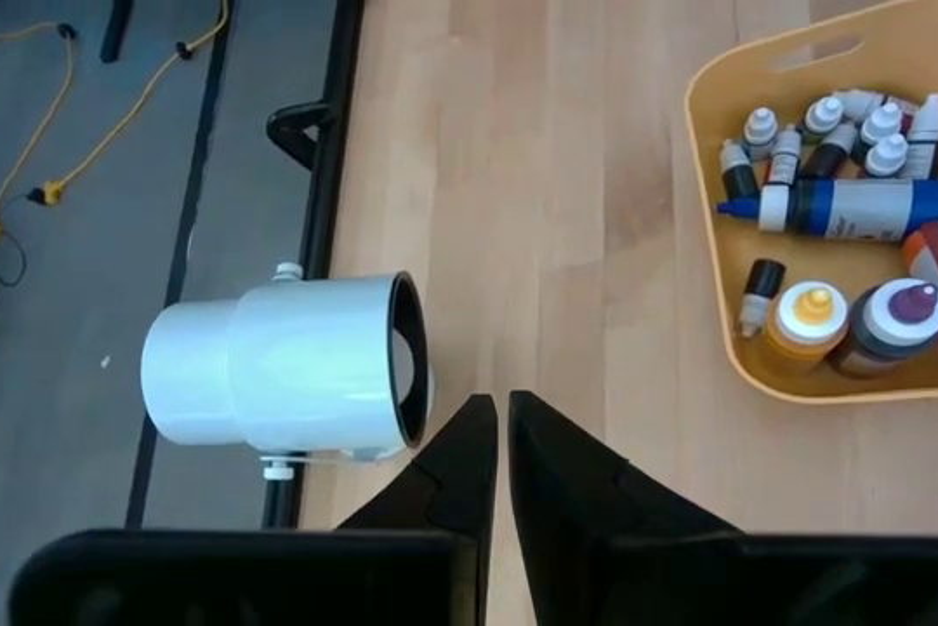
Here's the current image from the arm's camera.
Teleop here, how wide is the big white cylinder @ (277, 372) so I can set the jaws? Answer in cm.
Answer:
Roughly 9.8 cm
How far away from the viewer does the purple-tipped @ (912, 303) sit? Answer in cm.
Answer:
Roughly 23.7 cm
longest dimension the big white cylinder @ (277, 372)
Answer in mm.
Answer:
Roughly 169 mm
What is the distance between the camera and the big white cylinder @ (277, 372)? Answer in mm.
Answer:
Roughly 302 mm
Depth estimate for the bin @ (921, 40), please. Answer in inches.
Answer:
Roughly 11.9 in
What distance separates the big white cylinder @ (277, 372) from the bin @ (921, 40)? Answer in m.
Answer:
Roughly 0.393 m
